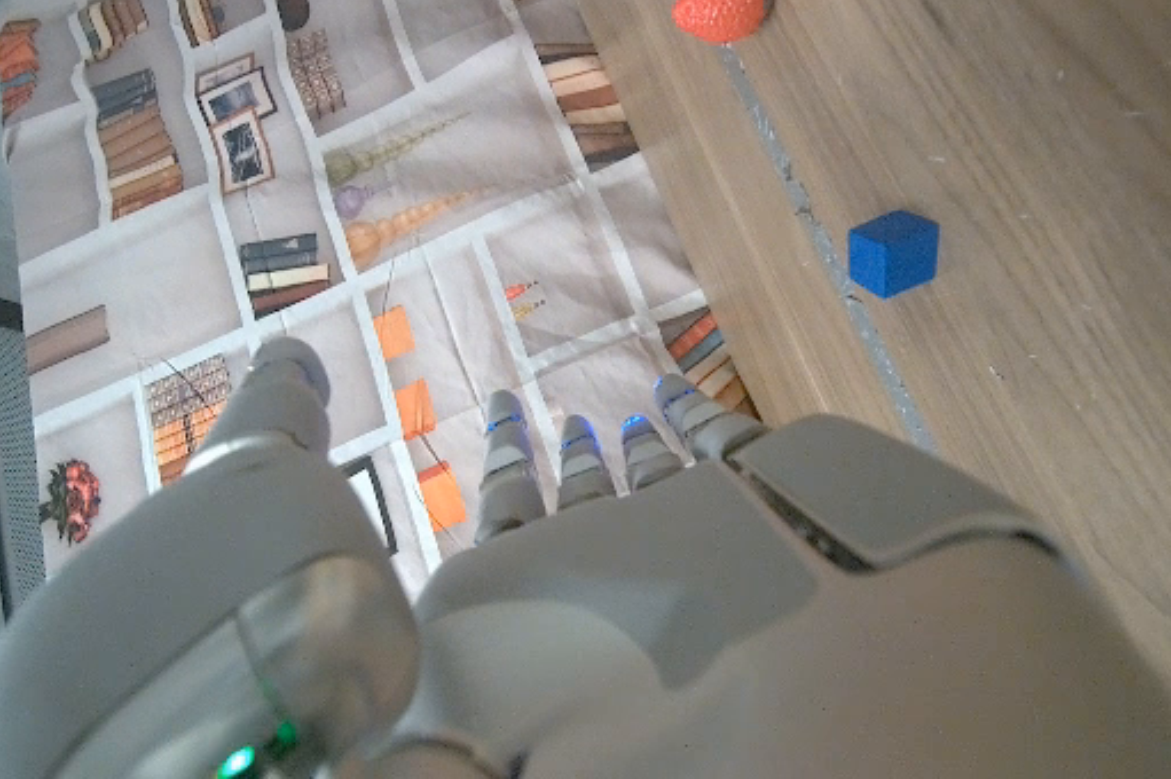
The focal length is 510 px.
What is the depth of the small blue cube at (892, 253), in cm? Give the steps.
Real size ≈ 3.7 cm
Edges: (892, 211), (892, 296)
Size in the image = 296 - 211 = 85 px
Distance = focal length · real size / size in the image = 510 · 3.7 / 85 = 22.2 cm
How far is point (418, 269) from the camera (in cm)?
62.2
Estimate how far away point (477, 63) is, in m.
0.669
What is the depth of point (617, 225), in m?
0.608
